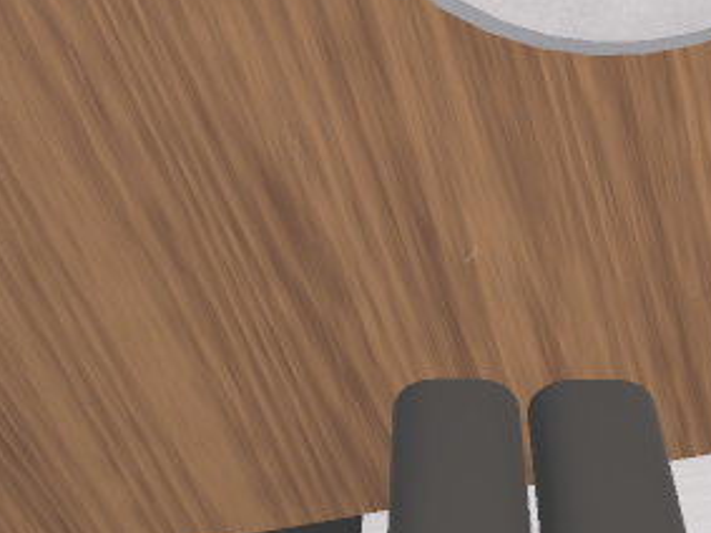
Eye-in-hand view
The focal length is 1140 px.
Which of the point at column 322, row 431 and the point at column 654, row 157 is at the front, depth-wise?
The point at column 654, row 157 is the nearer one.
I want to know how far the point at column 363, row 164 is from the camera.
The depth is 21 cm.
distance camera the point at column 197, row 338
It's roughly 23 cm from the lens.
